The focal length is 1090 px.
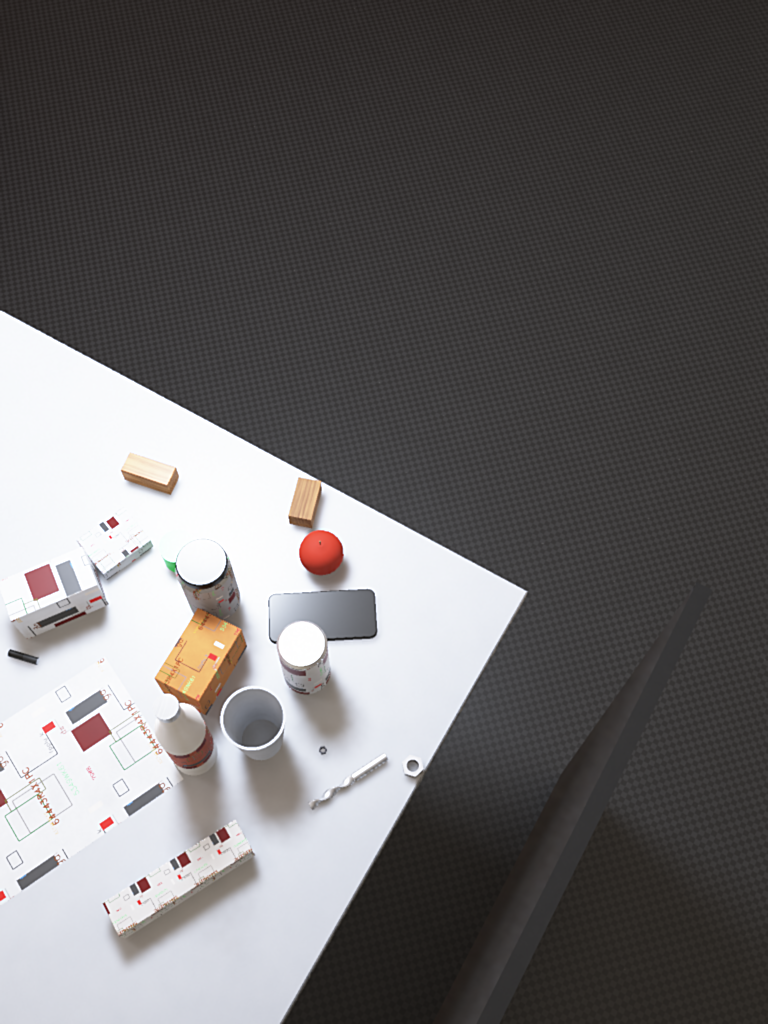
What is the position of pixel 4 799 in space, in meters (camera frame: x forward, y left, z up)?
(1.444, 0.501, -0.380)

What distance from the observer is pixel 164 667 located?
144.9cm

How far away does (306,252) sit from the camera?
9.387 ft

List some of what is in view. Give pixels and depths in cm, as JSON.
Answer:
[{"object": "block", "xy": [305, 502], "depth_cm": 160.3}]

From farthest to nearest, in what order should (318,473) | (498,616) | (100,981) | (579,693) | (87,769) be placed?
(318,473)
(579,693)
(498,616)
(87,769)
(100,981)

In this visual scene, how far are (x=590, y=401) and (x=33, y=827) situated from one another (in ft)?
5.618

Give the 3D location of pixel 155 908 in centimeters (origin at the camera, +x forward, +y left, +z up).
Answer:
(135.0, 28.2, -48.9)

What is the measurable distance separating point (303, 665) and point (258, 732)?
0.147 meters

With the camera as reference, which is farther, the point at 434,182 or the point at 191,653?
the point at 434,182

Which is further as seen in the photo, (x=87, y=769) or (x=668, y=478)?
(x=668, y=478)

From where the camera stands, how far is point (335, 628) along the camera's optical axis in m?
1.542

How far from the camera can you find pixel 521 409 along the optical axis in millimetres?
2660

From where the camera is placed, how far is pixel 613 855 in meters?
2.210

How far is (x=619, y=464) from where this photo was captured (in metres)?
2.596

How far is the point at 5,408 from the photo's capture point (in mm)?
1703

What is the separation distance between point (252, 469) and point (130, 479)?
182mm

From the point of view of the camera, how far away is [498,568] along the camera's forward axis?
2479mm

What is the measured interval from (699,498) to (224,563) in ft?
4.816
